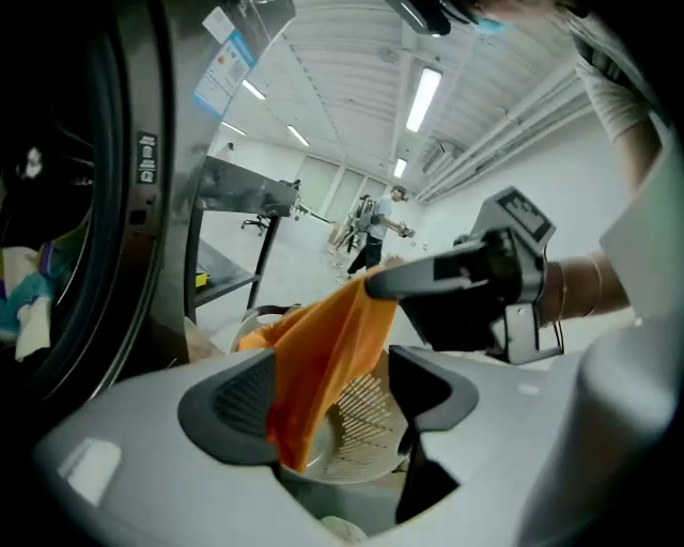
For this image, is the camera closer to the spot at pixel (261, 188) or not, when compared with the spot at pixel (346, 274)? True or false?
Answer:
True
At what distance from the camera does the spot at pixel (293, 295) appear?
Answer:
Roughly 1.5 m from the viewpoint.
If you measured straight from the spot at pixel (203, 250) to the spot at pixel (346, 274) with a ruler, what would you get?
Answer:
I get 2.2 m.
